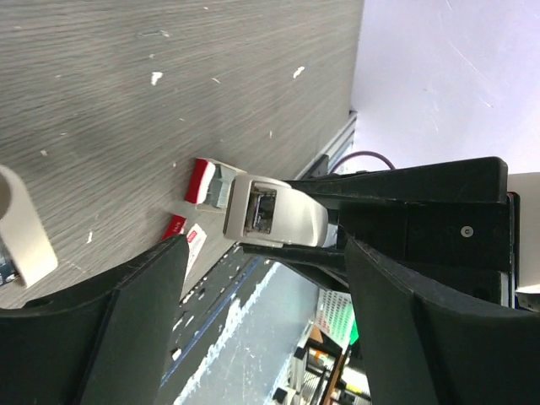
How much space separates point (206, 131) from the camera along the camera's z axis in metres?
0.269

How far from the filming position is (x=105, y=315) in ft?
0.245

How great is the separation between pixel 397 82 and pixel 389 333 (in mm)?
669

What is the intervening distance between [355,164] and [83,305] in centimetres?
76.8

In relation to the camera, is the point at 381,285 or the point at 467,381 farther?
the point at 381,285

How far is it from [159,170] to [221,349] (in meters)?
0.266

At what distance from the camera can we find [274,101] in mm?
366

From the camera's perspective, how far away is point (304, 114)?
456 mm

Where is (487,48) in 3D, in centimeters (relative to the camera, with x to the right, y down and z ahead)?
(37.3, -26.7, 56.3)

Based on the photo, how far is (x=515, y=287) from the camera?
15.7cm

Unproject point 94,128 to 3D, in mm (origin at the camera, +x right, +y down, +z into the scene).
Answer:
(-96, -41, 179)

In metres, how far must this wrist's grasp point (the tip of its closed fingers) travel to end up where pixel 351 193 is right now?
0.051

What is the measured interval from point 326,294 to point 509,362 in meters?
0.825

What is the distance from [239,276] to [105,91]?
0.892 feet

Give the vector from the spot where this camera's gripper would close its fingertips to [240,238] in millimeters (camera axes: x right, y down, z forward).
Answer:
(-10, -2, -10)

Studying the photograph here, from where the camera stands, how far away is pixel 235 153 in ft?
1.051

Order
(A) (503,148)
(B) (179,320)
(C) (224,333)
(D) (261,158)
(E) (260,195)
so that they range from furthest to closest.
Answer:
(A) (503,148) → (C) (224,333) → (D) (261,158) → (B) (179,320) → (E) (260,195)

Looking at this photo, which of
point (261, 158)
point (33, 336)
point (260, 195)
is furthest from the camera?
point (261, 158)

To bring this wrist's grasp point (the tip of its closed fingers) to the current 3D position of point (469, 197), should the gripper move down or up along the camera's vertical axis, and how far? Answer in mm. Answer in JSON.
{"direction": "up", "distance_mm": 20}

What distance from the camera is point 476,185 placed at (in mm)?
152

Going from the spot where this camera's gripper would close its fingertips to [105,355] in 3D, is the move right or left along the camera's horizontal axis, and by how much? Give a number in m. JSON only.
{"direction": "left", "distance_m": 0.036}

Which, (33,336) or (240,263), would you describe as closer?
(33,336)

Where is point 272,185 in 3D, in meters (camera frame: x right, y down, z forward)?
(0.001, -0.007, 0.133)

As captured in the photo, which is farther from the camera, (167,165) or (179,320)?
(179,320)

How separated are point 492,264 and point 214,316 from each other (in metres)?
0.285

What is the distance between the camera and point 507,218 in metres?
0.152

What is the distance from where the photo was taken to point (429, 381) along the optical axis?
0.072 meters
